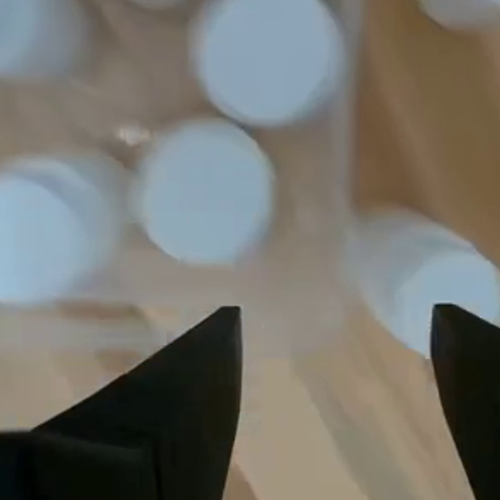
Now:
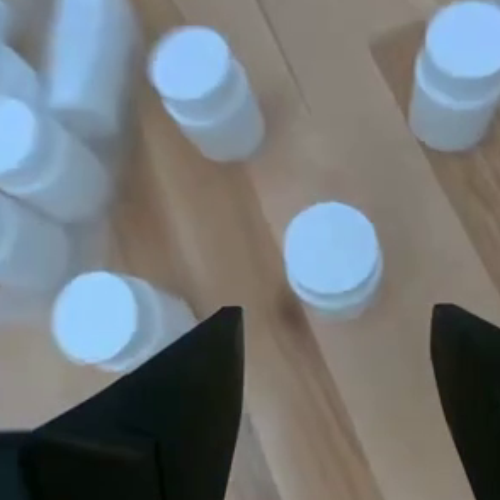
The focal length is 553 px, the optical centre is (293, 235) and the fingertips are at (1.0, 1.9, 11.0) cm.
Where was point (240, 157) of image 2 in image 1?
[474, 22]
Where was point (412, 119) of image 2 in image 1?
out of view
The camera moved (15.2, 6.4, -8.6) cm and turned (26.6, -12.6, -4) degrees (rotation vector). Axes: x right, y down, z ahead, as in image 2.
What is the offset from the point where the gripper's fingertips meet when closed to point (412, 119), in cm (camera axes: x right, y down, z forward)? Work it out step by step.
In image 1: out of view, so can't triangulate
Depth by eye ≈ 27.6 cm
Right of the camera = (x − centre x) × depth / focal length = (412 − 293) × 27.6 / 553 = 5.9 cm
Down from the camera = (y − centre y) × depth / focal length = (119 − 235) × 27.6 / 553 = -5.8 cm
From the fingertips = (right, down, depth) − fingertips = (5.9, -5.8, 27.6) − (1.0, 1.9, 11.0) = (4.9, -7.7, 16.6) cm
Between the fingers? no
